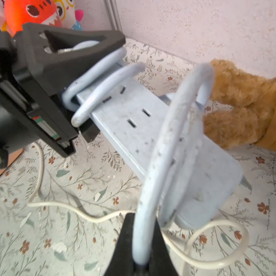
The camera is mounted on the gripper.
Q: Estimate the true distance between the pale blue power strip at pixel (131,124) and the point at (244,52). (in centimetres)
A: Roughly 42.7cm in a straight line.
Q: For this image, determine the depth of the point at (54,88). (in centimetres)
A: Roughly 11.0cm from the viewpoint.
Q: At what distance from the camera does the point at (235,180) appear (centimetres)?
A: I'd say 7.9cm.
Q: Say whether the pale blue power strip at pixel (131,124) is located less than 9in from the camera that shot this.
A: Yes
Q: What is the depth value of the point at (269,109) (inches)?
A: Depth: 10.0in.
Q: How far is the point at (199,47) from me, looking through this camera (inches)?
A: I'd estimate 17.6in.
